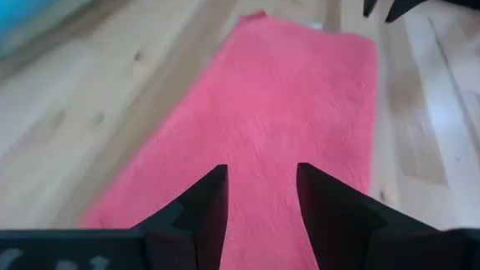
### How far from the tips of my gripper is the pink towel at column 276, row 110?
That's about 132 mm.

